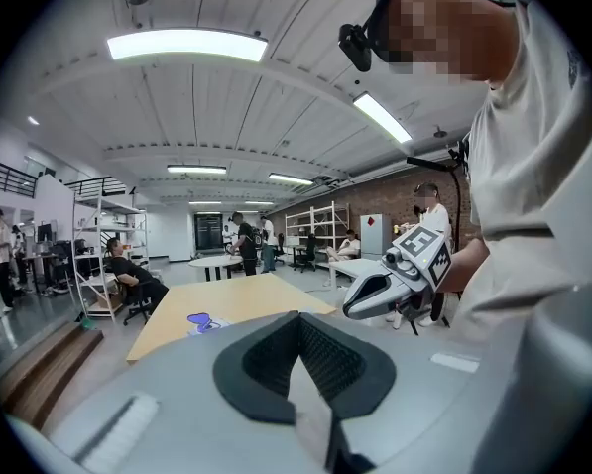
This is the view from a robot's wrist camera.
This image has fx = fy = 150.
1. Range to the wipe pack near <204, 323>? Measure in m.
0.57 metres from the camera.
2. hey which is further back, the spot at pixel <339, 306> or the spot at pixel <244, 233>
Looks like the spot at pixel <244, 233>.
3. I'd like the distance from the camera to the spot at pixel <309, 189>. Measure in m.
The depth is 5.19 metres.
4. checking depth order, the spot at pixel <351, 257> or the spot at pixel <295, 293> nearer the camera?
The nearer one is the spot at pixel <295, 293>.
5. Is the separation between the spot at pixel <274, 124> and the camera under 5.3 metres? Write 1 for yes and 0 for no.
1
